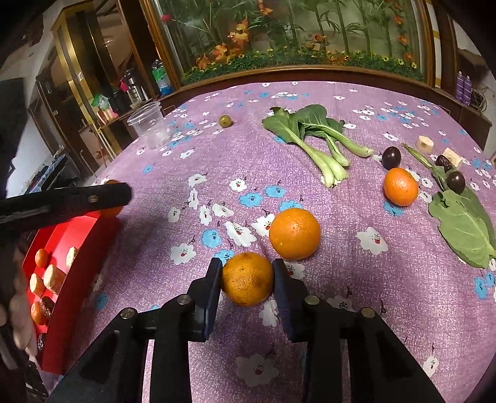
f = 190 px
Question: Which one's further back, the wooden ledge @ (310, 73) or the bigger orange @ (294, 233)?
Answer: The wooden ledge

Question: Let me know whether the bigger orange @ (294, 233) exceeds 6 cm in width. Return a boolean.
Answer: False

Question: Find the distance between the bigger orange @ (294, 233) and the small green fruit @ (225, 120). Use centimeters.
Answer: 27.0 cm

